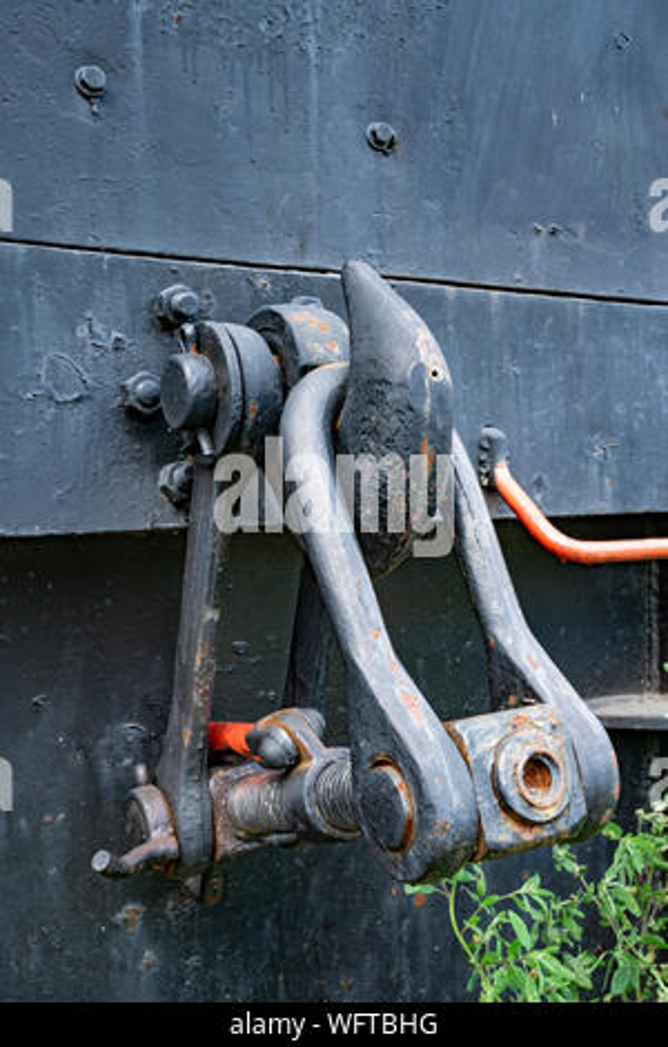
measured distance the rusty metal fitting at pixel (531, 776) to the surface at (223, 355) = 1.5ft
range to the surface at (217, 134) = 4.7ft
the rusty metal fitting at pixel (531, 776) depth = 3.6ft
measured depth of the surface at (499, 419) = 5.3ft
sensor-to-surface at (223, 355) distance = 4.2ft
